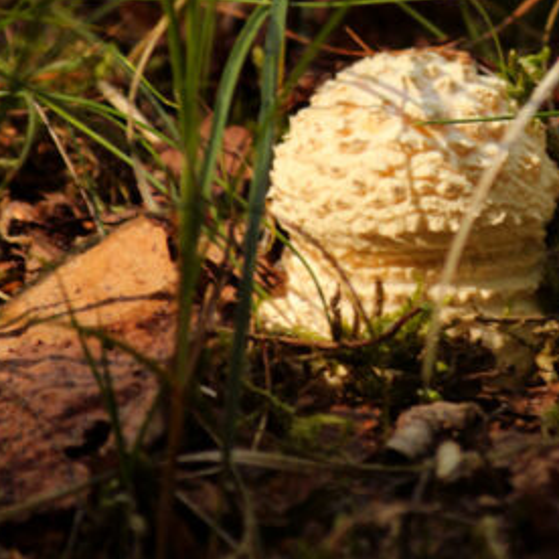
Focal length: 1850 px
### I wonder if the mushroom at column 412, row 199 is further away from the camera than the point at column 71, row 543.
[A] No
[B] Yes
B

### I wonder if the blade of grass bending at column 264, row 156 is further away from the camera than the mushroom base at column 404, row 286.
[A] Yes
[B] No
B

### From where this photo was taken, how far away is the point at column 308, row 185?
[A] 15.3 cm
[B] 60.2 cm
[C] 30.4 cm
C

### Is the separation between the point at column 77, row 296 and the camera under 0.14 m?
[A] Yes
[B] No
B

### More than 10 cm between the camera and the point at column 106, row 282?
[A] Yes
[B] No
A

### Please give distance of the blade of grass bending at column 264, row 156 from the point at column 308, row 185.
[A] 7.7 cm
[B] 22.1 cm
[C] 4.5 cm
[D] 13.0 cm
C

